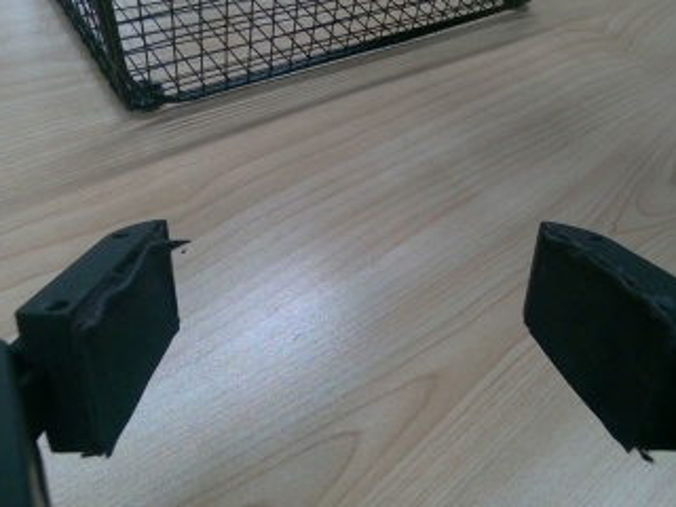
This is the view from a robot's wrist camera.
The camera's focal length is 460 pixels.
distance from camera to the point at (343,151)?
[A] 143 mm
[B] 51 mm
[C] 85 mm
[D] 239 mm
[D] 239 mm
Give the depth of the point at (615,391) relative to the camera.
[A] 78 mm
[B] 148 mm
[A] 78 mm
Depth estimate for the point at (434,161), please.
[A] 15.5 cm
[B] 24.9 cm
[B] 24.9 cm
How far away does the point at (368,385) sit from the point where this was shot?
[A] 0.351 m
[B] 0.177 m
[B] 0.177 m
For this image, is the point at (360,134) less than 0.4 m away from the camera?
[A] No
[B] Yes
[B] Yes
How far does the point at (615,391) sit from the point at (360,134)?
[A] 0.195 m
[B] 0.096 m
[A] 0.195 m
